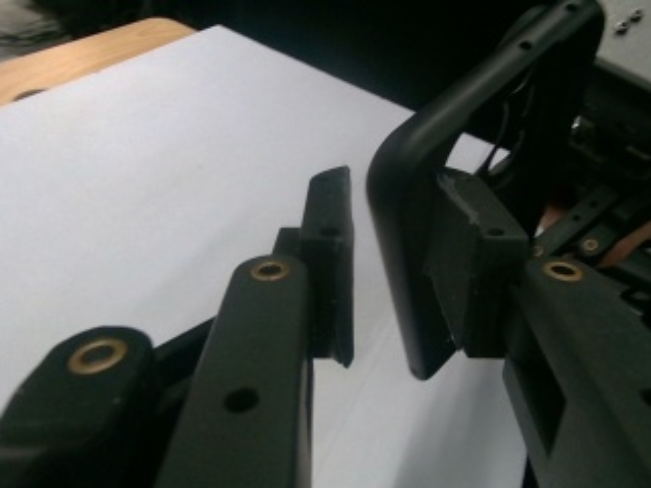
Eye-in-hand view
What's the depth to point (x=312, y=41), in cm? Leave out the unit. 115
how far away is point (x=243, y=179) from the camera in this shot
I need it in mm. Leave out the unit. 398
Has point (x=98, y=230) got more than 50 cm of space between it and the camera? no
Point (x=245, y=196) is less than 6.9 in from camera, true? no
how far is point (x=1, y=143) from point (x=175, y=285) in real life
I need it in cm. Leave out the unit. 21
